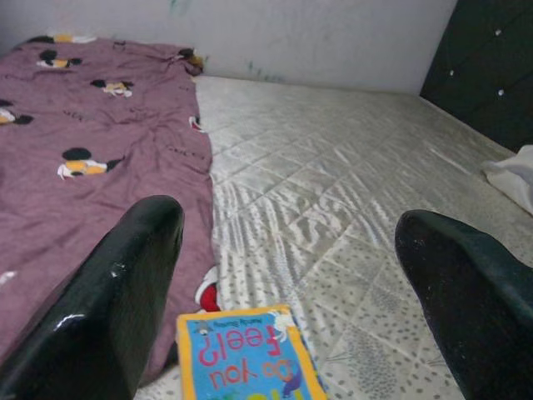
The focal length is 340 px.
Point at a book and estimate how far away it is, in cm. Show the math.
Pixel: (249, 358)
Edges: (182, 359), (308, 352)
Apparent span = √((308 - 182)² + (359 - 352)²) = 126 px
Real span ≈ 15.8 cm
Distance from the camera = focal length × real span / apparent span = 340 × 15.8 / 126 = 42.6 cm
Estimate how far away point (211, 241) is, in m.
0.564
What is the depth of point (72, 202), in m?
0.588
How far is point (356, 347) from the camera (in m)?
0.464
